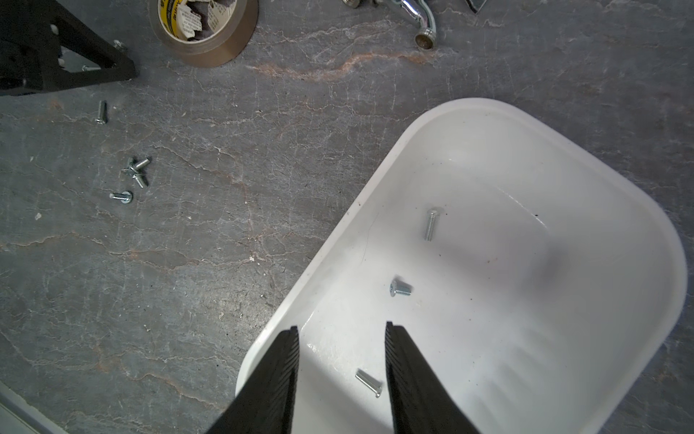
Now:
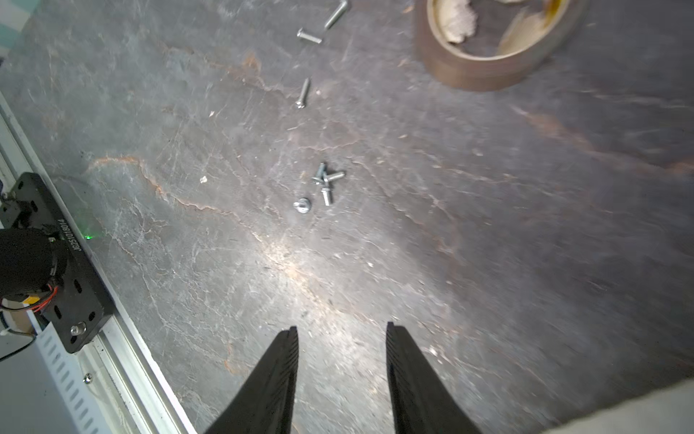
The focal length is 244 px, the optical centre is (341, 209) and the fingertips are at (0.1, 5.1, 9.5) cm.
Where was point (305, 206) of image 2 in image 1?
[128, 197]
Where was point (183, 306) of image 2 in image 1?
[46, 337]
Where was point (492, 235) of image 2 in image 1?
[261, 155]
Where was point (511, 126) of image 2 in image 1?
[249, 78]
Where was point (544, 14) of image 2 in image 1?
[228, 2]
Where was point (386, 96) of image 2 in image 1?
[164, 90]
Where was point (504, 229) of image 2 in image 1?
[267, 148]
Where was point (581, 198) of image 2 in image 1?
[303, 107]
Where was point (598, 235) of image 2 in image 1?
[320, 126]
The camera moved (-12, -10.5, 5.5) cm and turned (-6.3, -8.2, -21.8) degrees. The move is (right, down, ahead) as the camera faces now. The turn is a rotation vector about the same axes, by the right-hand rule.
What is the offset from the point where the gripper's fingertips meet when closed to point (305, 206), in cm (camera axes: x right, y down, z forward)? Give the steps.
Same point in image 1: (128, 197)
Lens distortion: small
Corrected for the turn = (128, 197) rotated by (6.3, 8.2, 21.8) degrees = (200, 106)
Disparity in x = 200 - 305 = -105 px
Pixels from centre = 200 - 341 = -141 px
Depth = (focal length * move right - pixels from centre * move ahead) / disparity = (244 * (-12) - (-141) * 5.5) / (-105) = (-2928 - (-775.5)) / (-105) = -2152.5 / (-105) = 20.5 cm
Right of the camera = (x - centre x) * depth / focal length = (305 - 341) * 20.5 / 244 = -3.0 cm
Down from the camera = (y - centre y) * depth / focal length = (206 - 209) * 20.5 / 244 = -0.3 cm
From the fingertips = (right, down, depth) - fingertips = (-3.0, -0.3, 20.5) - (0.1, 5.1, 9.5) = (-3.1, -5.4, 11.0) cm
Would the fingertips close on that exact spot? no
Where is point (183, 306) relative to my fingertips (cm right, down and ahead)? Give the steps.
Same point in image 1: (46, 337)
Lens distortion: small
Corrected for the turn = (46, 337) rotated by (6.3, 8.2, 21.8) degrees = (108, 198)
Disparity in y = 198 - 306 = -108 px
Pixels from centre = 198 - 209 = -11 px
Depth = (focal length * move down - pixels from centre * move ahead) / disparity = (244 * (-10.5) - (-11) * 5.5) / (-108) = (-2562 - (-60.5)) / (-108) = -2501.5 / (-108) = 23.2 cm
Right of the camera ≈ -15.2 cm
Down from the camera ≈ 8.6 cm
From the fingertips = (right, down, depth) - fingertips = (-15.2, 8.6, 23.2) - (0.1, 5.1, 9.5) = (-15.3, 3.5, 13.7) cm
Would the fingertips close on that exact spot? no
